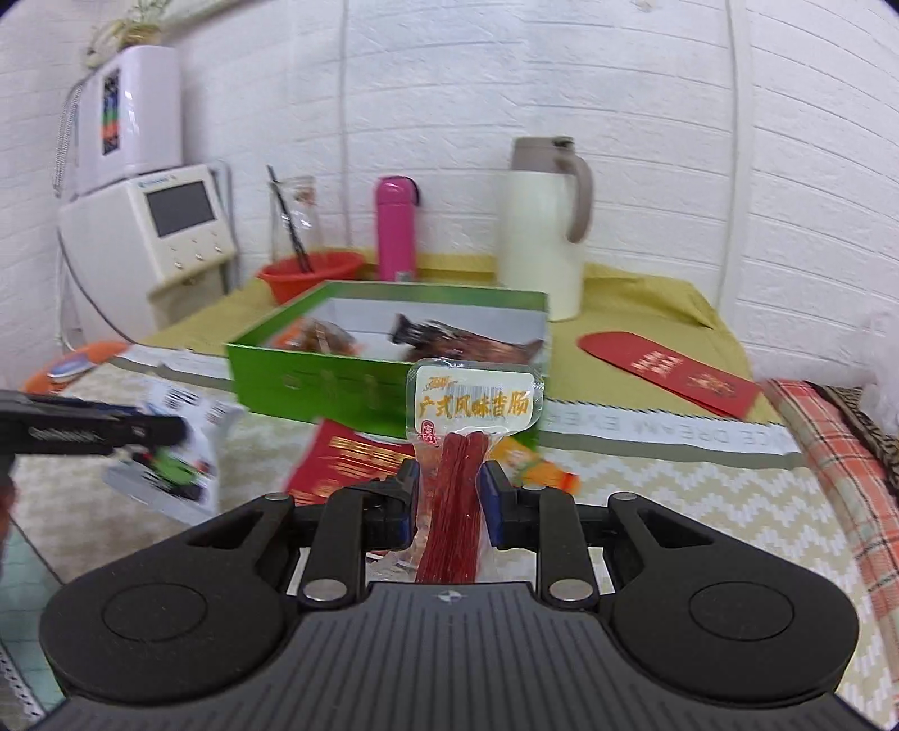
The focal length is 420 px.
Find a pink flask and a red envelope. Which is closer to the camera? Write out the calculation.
Pink flask: at (394, 194), depth: about 60.2 cm
Red envelope: at (713, 389), depth: about 39.2 cm
Comparison: 39.2 < 60.2
Answer: red envelope
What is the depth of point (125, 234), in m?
0.58
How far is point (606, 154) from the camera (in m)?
0.57
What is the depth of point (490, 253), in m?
0.69
